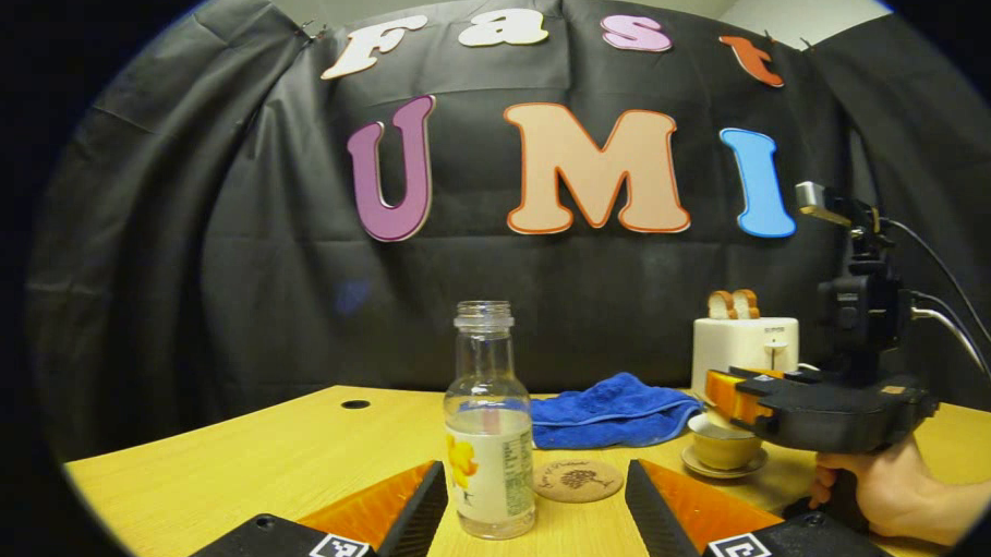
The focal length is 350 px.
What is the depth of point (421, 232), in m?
0.646
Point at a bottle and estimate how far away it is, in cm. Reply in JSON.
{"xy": [486, 395], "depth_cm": 21.7}
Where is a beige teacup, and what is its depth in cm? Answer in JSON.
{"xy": [724, 444], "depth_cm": 26.8}
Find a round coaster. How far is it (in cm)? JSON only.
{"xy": [573, 480], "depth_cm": 31.6}
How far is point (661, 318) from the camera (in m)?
0.646
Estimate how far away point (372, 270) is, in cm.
67.6
